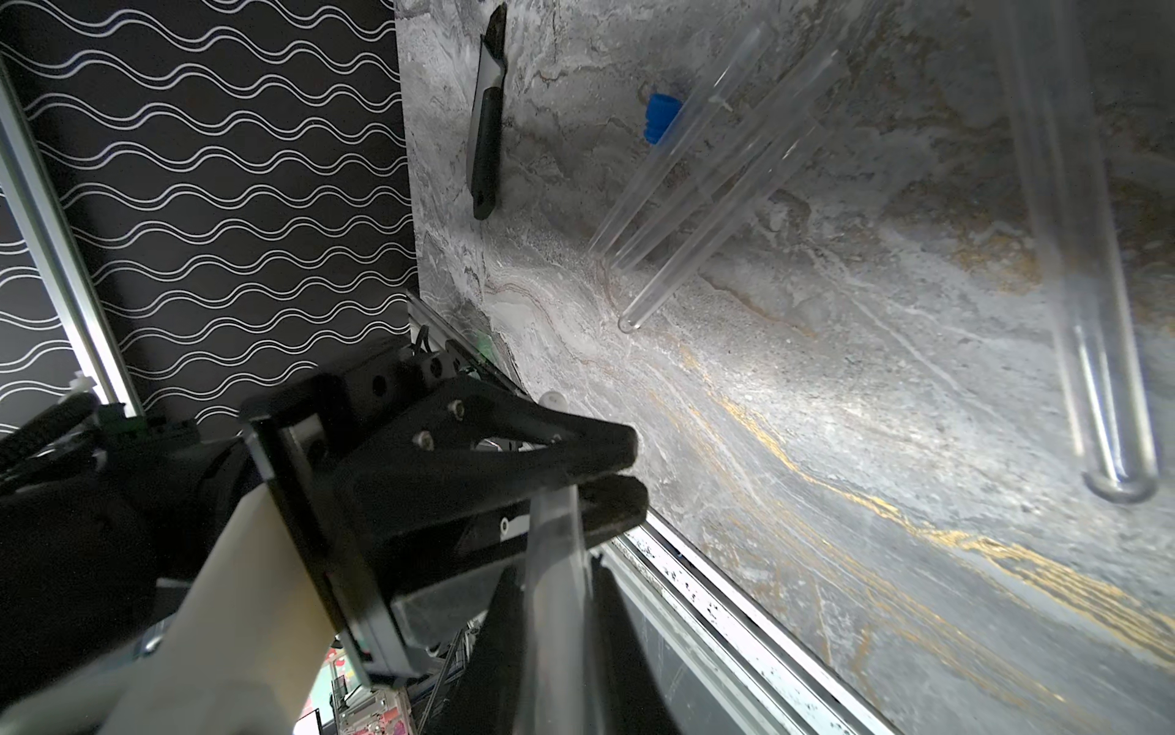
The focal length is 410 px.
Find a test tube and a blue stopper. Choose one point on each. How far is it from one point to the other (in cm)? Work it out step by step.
Test tube: at (805, 136), depth ≈ 17.3 cm
Blue stopper: at (663, 108), depth ≈ 21.9 cm
Offset in the image plane ≈ 6.2 cm
Depth offset = 21.9 - 17.3 = 4.6 cm
Total distance = sqrt(offset in the image plane^2 + depth offset^2) = sqrt(6.2^2 + 4.6^2) = 7.7 cm
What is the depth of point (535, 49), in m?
0.305
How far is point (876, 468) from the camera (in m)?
0.175
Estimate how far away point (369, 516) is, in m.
0.116
